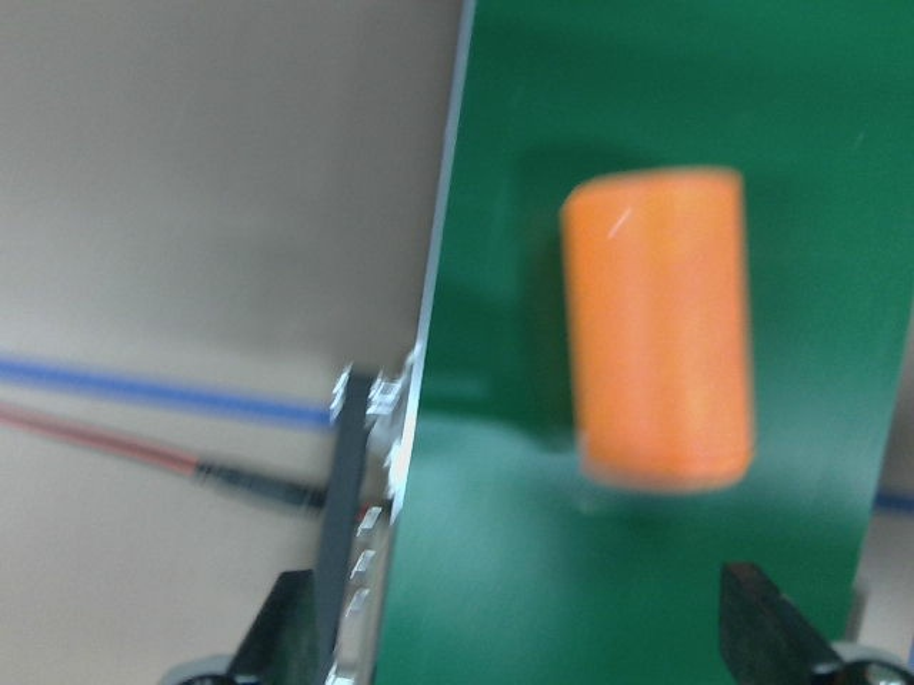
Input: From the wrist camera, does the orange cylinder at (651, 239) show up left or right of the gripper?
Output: right
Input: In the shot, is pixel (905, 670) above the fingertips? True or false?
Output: false
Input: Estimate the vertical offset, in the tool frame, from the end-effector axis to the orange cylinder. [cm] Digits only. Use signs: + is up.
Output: 8.3
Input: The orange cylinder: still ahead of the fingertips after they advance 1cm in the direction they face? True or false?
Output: true
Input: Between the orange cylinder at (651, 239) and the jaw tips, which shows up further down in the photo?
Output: the jaw tips
